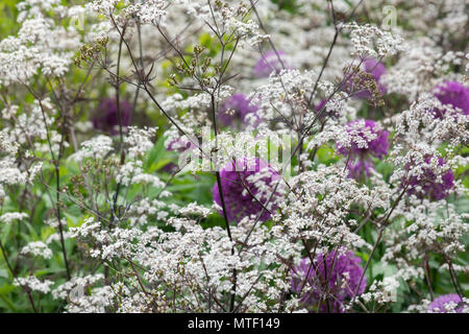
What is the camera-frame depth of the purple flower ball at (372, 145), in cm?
369.5
